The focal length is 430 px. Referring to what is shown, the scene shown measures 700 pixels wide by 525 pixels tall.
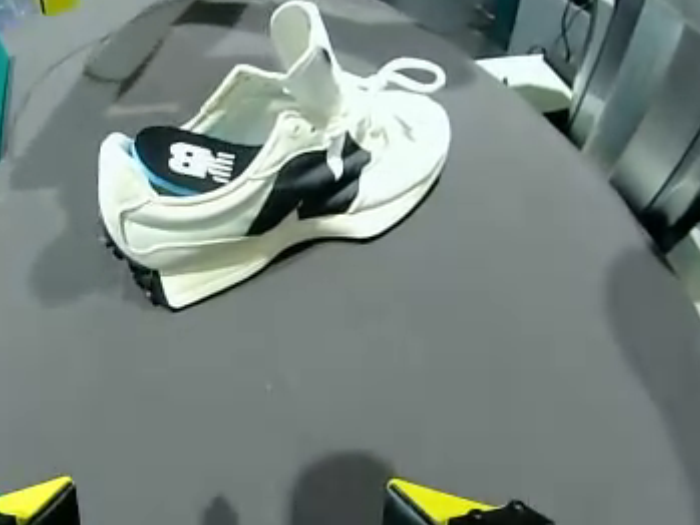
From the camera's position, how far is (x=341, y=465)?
0.237 meters

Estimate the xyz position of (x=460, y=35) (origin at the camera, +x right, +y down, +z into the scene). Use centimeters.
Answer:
(72.8, -136.4, 223.1)

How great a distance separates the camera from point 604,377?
0.944 ft

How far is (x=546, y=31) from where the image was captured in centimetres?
105.8

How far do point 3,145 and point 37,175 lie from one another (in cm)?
12.0

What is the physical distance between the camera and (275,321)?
287 millimetres

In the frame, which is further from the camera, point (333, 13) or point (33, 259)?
point (333, 13)

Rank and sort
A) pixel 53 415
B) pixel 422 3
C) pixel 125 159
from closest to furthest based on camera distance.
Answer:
1. pixel 125 159
2. pixel 53 415
3. pixel 422 3

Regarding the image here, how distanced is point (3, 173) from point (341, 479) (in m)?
0.476

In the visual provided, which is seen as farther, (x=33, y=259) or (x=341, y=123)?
(x=33, y=259)

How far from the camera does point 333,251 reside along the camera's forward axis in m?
0.324

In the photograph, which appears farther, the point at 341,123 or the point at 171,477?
the point at 341,123

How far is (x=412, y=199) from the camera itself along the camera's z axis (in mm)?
335

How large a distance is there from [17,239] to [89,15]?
1.931 feet

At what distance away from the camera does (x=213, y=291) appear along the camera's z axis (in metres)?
0.290

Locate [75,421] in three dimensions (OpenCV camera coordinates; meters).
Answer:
(-0.184, 0.106, 0.229)

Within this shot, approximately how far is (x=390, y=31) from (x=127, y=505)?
2.067 ft

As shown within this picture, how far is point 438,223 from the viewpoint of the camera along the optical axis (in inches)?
13.72

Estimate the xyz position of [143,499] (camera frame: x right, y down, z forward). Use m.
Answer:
(-0.123, 0.146, 0.208)

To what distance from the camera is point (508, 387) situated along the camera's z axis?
27.6 centimetres

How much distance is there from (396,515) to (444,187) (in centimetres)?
31.8

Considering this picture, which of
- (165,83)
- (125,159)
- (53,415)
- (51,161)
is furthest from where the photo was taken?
(165,83)

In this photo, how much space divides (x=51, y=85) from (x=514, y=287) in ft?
2.051
